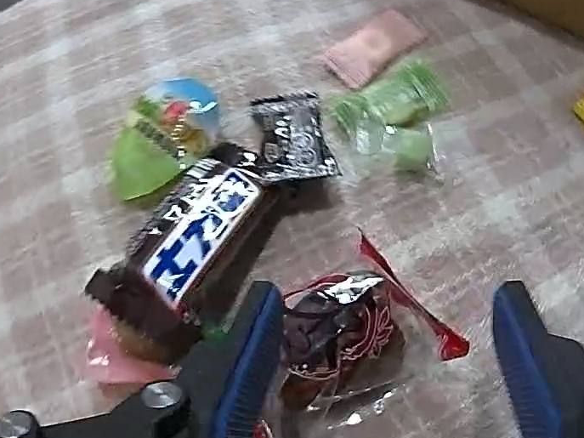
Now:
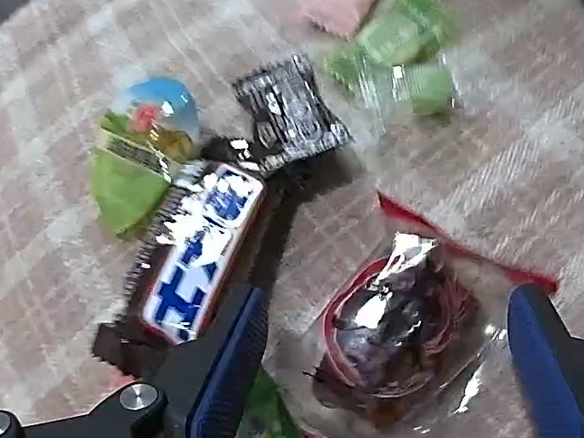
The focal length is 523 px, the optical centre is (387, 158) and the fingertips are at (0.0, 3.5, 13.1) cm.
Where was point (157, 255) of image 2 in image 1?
[163, 226]
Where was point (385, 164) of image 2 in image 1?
[361, 202]
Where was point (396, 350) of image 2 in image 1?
[319, 346]
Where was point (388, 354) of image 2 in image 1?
[311, 345]
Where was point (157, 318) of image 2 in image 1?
[153, 275]
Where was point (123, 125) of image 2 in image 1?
[153, 112]
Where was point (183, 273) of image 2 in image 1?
[181, 245]
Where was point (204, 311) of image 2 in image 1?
[193, 279]
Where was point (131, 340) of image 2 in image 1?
[124, 288]
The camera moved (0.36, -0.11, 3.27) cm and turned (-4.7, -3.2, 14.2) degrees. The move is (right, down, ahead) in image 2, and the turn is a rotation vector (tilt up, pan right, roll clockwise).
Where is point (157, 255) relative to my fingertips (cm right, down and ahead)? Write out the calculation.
In image 1: (163, 226)
Lens distortion: significant, but it mostly cancels in the depth
With the camera's turn undone = (163, 226) rotated by (4.7, 3.2, -14.2) degrees = (216, 230)
Disparity in x = 216 - 157 = 59 px
Pixels from centre = 216 - 387 = -171 px
Depth = (focal length × move right - pixels from centre × move ahead) / disparity = (523 × 0.36 - (-171) × 3.27) / 59 = (188.28 - (-559.17)) / 59 = 747.45 / 59 = 12.7 cm
Right of the camera ≈ -6.1 cm
Down from the camera ≈ 2.6 cm
Offset = (right, down, depth) - fingertips = (-6.1, 2.6, 12.7) - (0.0, 3.5, 13.1) = (-6.1, -0.9, -0.4) cm
Between the fingers? no
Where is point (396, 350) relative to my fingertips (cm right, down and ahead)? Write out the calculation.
In image 1: (319, 346)
Lens distortion: small
With the camera's turn undone = (319, 346) rotated by (4.7, 3.2, -14.2) degrees = (391, 306)
Disparity in y = 306 - 350 = -44 px
Pixels from centre = 306 - 158 = 148 px
Depth = (focal length × move down - pixels from centre × move ahead) / disparity = (523 × (-0.11) - 148 × 3.27) / (-44) = (-57.53 - 483.96) / (-44) = -541.49 / (-44) = 12.3 cm
Right of the camera ≈ 0.2 cm
Down from the camera ≈ 4.7 cm
Offset = (right, down, depth) - fingertips = (0.2, 4.7, 12.3) - (0.0, 3.5, 13.1) = (0.2, 1.2, -0.8) cm
Between the fingers? maybe
